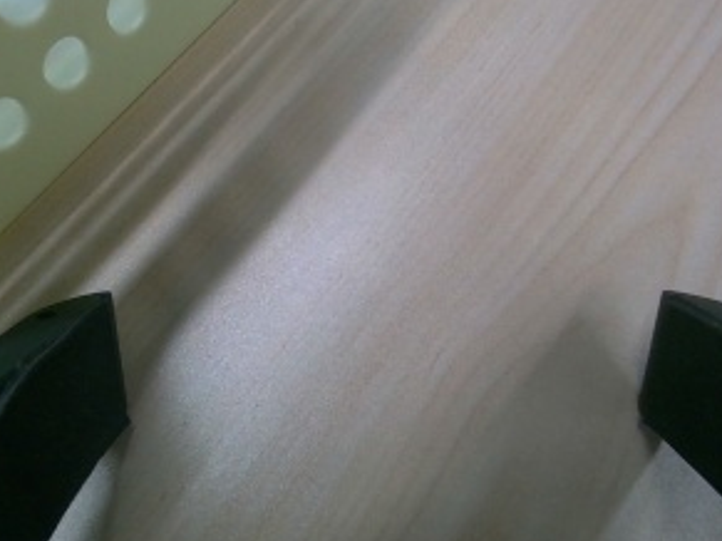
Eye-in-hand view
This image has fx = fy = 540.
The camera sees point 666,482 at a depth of 9.5 centimeters.
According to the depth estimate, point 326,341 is 9.9 centimeters from the camera.
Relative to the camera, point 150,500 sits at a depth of 8.8 centimeters.
